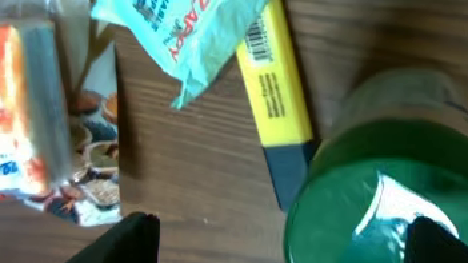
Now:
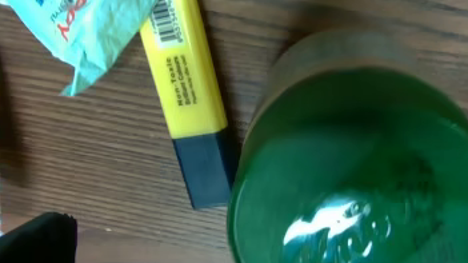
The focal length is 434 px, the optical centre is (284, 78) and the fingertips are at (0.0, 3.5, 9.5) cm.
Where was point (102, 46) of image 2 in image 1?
[204, 66]
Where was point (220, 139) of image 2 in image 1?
[305, 149]
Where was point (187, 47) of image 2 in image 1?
[277, 65]
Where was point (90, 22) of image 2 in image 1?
[195, 47]
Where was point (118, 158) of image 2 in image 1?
[214, 159]
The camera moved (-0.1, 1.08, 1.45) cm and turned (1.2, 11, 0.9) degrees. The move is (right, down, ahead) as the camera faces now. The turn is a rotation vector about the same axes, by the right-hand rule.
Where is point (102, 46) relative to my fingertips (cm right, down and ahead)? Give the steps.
In image 1: (204, 66)
Lens distortion: small
Corrected for the turn = (204, 66) rotated by (-1.2, -11, -0.9) degrees = (113, 77)
Disparity in y = 77 - 46 = 31 px
Pixels from centre = 77 - 78 = -1 px
Depth = (focal length × move down - pixels from centre × move ahead) / disparity = (434 × 1.08 - (-1) × 1.45) / 31 = (468.72 - (-1.45)) / 31 = 470.17 / 31 = 15.2 cm
Right of the camera = (x - centre x) × depth / focal length = (102 - 284) × 15.2 / 434 = -6.4 cm
Down from the camera = (y - centre y) × depth / focal length = (46 - 78) × 15.2 / 434 = -1.1 cm
From the fingertips = (right, down, depth) - fingertips = (-6.4, -1.1, 15.2) - (0.0, 3.5, 9.5) = (-6.4, -4.6, 5.7) cm
Would closing now pinch that exact spot? no
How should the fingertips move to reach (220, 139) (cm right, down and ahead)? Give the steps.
In image 1: (305, 149)
Lens distortion: small
Corrected for the turn = (305, 149) rotated by (-1.2, -11, -0.9) degrees = (222, 159)
Disparity in y = 159 - 139 = 20 px
Pixels from centre = 159 - 78 = 81 px
Depth = (focal length × move down - pixels from centre × move ahead) / disparity = (434 × 1.08 - 81 × 1.45) / 20 = (468.72 - 117.45) / 20 = 351.27 / 20 = 17.6 cm
Right of the camera = (x - centre x) × depth / focal length = (220 - 284) × 17.6 / 434 = -2.6 cm
Down from the camera = (y - centre y) × depth / focal length = (139 - 78) × 17.6 / 434 = 2.5 cm
From the fingertips = (right, down, depth) - fingertips = (-2.6, 2.5, 17.6) - (0.0, 3.5, 9.5) = (-2.6, -1.0, 8.1) cm
Would closing now pinch that exact spot? no
